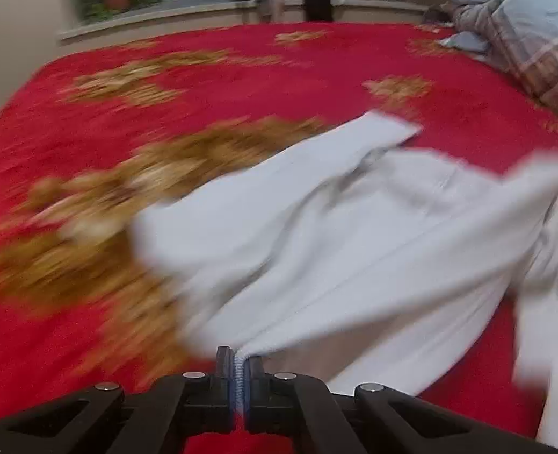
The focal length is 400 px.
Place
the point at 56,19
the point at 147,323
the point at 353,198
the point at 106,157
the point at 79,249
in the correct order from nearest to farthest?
1. the point at 147,323
2. the point at 79,249
3. the point at 353,198
4. the point at 106,157
5. the point at 56,19

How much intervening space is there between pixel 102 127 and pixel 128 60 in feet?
1.54

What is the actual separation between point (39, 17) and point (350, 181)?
1.82 metres

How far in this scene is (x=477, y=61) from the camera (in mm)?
1132

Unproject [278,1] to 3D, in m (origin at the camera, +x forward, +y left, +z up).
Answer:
(1.781, -0.021, 1.125)

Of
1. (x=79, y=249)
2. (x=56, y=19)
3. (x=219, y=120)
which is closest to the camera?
(x=79, y=249)

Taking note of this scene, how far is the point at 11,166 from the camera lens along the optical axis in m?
0.55

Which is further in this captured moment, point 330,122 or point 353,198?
point 330,122

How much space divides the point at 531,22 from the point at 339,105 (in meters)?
0.66

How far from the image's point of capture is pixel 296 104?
701 mm

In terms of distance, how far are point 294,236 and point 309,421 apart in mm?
302

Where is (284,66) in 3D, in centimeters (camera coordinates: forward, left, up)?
(89.1, -1.8, 37.6)

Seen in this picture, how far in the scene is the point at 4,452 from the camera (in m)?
0.05

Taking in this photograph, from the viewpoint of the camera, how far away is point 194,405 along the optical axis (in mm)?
92

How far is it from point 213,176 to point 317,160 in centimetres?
13.2

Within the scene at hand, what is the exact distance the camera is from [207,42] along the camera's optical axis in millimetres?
1110

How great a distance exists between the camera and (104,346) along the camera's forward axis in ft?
0.96

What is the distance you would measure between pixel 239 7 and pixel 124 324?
6.213ft

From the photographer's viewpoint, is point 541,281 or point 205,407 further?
point 541,281

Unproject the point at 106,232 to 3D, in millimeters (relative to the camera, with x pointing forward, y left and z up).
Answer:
(411, 189, -4)

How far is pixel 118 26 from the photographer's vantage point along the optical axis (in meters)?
1.65

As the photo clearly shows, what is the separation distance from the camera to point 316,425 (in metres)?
0.07

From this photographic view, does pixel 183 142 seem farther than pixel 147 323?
Yes
